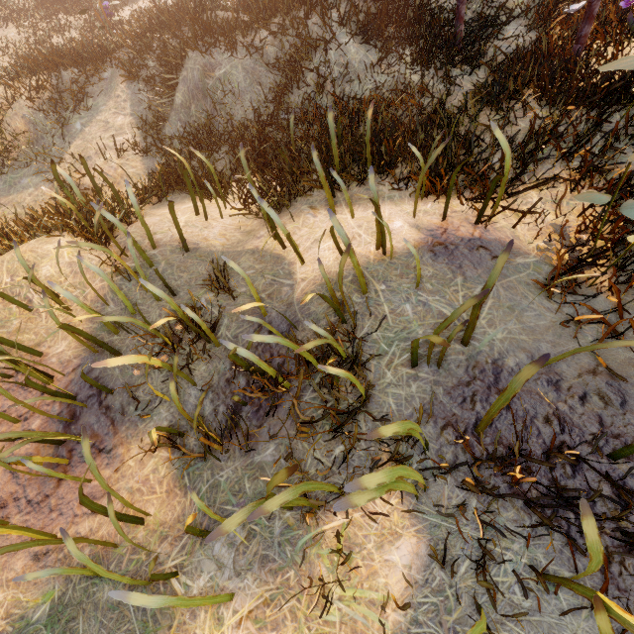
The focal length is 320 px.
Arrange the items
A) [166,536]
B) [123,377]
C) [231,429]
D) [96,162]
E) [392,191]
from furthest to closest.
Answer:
[96,162] > [392,191] > [123,377] > [231,429] > [166,536]

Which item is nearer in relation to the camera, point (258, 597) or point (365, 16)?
point (258, 597)

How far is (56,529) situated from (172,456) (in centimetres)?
109

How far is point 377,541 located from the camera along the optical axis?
2.16 meters

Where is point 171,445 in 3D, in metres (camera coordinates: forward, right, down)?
(2.71, -1.24, 1.10)

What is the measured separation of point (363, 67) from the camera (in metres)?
6.30

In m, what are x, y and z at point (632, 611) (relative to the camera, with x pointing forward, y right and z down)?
(1.73, 1.73, 1.61)

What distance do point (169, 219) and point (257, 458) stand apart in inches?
164

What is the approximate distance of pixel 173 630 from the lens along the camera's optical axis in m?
2.16

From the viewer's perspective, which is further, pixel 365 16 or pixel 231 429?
pixel 365 16

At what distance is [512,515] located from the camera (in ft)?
6.77

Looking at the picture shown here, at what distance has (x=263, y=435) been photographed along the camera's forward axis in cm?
292

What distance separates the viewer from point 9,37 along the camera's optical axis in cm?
1039

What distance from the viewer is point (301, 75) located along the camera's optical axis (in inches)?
257

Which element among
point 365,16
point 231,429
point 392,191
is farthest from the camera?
point 365,16

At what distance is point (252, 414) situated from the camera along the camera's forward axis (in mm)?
3102

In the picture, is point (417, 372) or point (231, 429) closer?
point (417, 372)

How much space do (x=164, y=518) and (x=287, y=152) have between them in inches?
221

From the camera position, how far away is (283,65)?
659 cm

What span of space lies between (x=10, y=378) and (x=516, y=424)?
534cm

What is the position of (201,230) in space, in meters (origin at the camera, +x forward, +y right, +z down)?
(5.02, -1.83, -1.37)

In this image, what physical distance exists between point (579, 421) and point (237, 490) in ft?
8.79

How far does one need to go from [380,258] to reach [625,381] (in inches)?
92.4
